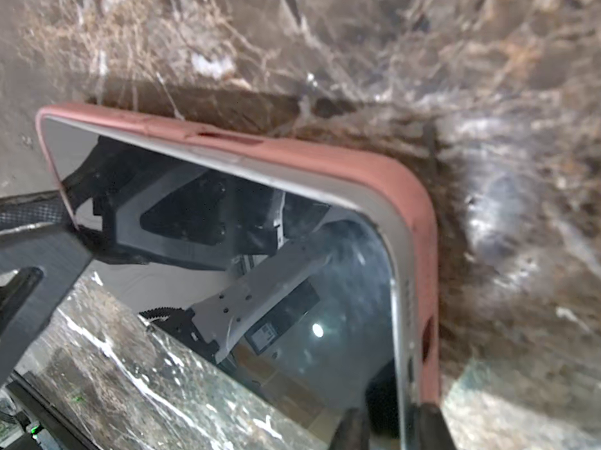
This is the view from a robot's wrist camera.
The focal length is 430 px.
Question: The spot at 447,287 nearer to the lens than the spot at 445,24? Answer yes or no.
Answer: no

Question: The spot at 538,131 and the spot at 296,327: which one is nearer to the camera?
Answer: spot at 538,131

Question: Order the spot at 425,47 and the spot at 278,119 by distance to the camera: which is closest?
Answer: spot at 425,47

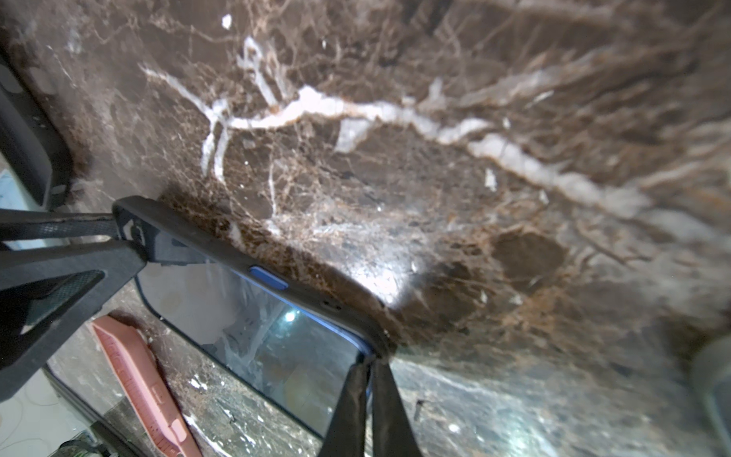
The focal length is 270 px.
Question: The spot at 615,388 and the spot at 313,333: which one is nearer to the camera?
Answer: spot at 615,388

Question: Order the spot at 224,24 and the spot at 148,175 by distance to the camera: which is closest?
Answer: spot at 224,24

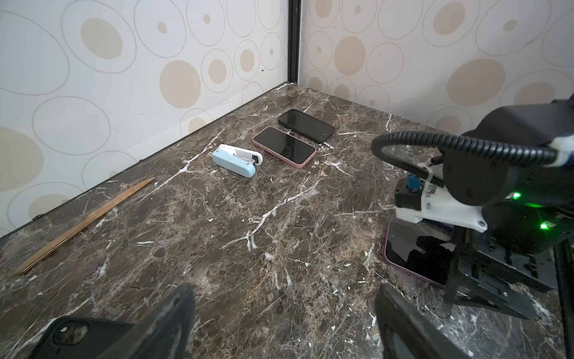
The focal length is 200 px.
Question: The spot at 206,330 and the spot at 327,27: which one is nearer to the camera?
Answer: spot at 206,330

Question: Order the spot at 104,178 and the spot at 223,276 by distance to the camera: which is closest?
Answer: spot at 223,276

